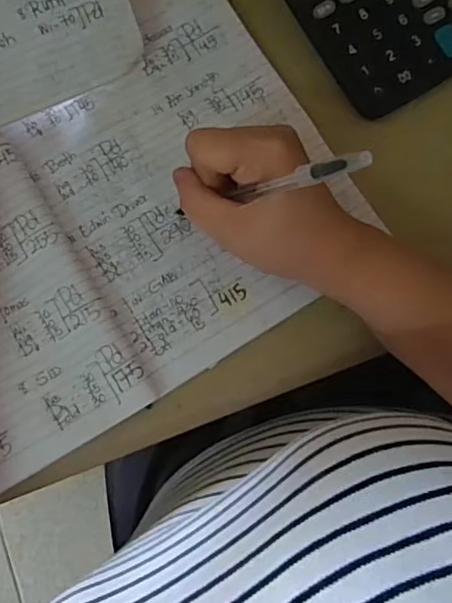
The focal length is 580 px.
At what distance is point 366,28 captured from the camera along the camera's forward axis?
391mm

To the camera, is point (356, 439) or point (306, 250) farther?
point (306, 250)

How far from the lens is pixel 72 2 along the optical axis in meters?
0.348

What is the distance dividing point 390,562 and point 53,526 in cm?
90.3

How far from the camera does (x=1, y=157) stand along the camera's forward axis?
354 mm

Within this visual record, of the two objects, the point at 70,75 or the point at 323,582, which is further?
the point at 70,75

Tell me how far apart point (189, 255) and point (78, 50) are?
0.151 metres

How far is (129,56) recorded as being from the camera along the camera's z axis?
373 mm

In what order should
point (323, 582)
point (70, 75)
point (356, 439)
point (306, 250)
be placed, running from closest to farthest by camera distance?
point (323, 582)
point (356, 439)
point (306, 250)
point (70, 75)

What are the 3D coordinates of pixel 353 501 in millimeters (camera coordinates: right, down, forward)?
(48, 76, 239)

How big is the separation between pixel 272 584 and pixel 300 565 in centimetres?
1.3

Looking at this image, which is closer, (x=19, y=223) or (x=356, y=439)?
(x=356, y=439)

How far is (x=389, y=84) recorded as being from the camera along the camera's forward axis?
0.393m

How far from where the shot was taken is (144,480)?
20.54 inches

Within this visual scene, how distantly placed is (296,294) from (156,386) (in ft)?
0.344

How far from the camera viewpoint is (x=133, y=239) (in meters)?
0.376

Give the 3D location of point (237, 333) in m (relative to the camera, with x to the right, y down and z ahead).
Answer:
(0.006, 0.019, 0.374)

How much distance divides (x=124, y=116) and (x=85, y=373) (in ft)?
0.564

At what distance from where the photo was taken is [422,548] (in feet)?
0.709

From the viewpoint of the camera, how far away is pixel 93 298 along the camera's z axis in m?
0.356

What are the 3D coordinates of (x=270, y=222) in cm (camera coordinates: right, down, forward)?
(2.3, -4.4, 31.9)

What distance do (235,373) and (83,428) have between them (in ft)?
0.330

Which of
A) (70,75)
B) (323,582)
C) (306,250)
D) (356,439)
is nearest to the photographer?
(323,582)
